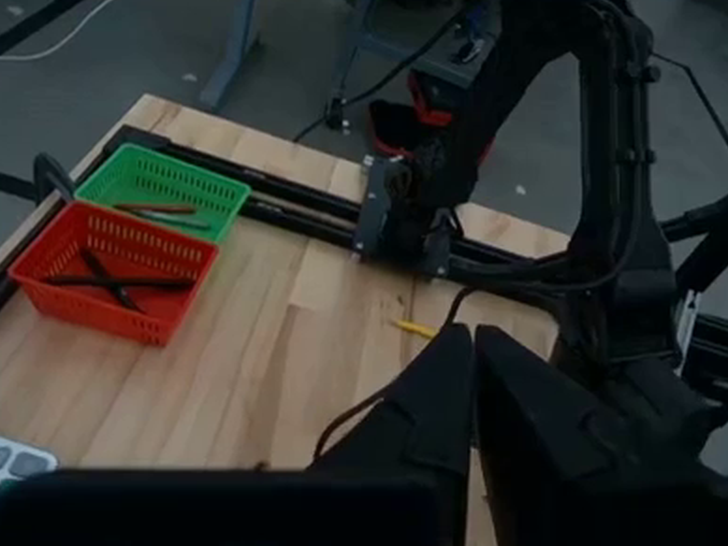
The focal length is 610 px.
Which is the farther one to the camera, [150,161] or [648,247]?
[150,161]

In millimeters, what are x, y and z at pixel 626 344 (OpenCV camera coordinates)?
(193, 53, 430)

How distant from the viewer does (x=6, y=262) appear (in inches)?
24.04

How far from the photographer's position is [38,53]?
232.7 centimetres

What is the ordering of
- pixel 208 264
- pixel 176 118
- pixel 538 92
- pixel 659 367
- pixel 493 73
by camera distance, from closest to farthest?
pixel 659 367 → pixel 493 73 → pixel 208 264 → pixel 176 118 → pixel 538 92

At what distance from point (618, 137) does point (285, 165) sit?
519mm

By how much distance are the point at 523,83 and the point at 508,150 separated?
242.4 cm

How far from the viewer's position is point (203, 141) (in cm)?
84.5

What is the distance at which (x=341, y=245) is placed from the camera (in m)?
0.780

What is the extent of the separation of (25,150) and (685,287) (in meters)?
1.948

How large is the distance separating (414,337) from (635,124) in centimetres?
36.3

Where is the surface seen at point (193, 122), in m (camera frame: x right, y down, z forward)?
(-0.235, -0.211, 0.867)

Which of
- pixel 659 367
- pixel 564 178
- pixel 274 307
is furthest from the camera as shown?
pixel 564 178

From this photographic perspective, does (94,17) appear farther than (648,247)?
Yes

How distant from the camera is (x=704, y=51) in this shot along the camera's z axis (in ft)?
16.378

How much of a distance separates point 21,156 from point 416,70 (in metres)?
1.431

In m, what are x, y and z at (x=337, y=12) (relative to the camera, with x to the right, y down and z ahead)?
(-0.139, -1.438, 3.317)

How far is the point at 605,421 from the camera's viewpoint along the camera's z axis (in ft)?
0.221

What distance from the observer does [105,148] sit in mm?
756

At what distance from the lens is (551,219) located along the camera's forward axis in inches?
100.32

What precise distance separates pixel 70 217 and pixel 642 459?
0.651 m

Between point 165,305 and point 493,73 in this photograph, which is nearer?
point 493,73

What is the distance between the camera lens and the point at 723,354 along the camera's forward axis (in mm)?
808
